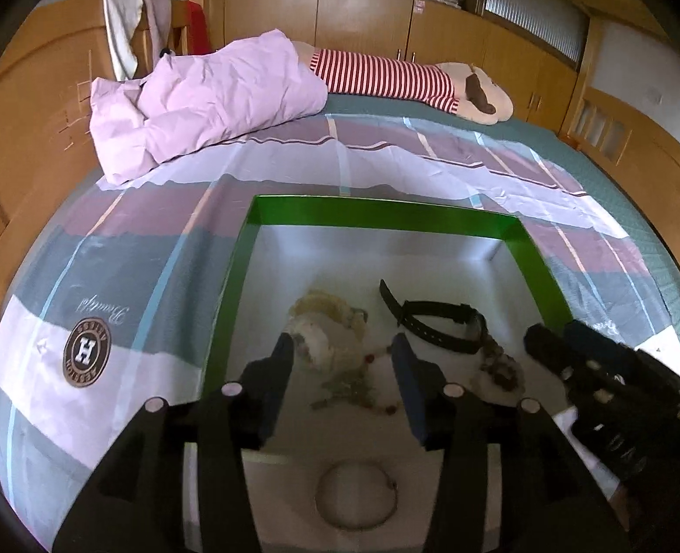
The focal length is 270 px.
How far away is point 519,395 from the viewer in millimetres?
189

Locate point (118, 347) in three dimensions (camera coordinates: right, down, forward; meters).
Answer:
(-0.215, 0.070, 0.189)

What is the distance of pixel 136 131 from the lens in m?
0.324

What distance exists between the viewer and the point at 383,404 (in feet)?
0.621

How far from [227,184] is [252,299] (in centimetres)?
22.7

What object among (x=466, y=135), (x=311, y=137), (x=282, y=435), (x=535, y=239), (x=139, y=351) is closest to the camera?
(x=282, y=435)

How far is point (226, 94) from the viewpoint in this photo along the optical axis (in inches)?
15.81

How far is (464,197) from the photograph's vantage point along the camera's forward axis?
372 millimetres

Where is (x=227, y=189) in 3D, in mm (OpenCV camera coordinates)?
(-163, -125, 349)

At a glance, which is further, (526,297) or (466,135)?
(466,135)

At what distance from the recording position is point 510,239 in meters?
0.255

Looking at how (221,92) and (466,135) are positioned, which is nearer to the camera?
(221,92)

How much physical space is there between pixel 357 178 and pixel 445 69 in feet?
2.658

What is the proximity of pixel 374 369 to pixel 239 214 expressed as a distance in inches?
9.61

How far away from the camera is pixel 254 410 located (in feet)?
0.234

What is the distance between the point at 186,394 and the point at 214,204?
0.247 metres

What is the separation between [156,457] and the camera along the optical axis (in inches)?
1.76

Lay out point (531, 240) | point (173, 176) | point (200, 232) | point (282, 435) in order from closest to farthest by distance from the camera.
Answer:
point (282, 435) → point (531, 240) → point (200, 232) → point (173, 176)

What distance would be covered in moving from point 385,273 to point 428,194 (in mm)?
174

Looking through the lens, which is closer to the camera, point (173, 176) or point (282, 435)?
point (282, 435)

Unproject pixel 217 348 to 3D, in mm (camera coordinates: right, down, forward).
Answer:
(-73, 43, 146)

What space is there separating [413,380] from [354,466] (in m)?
0.124

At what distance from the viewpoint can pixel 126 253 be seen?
26.1 cm
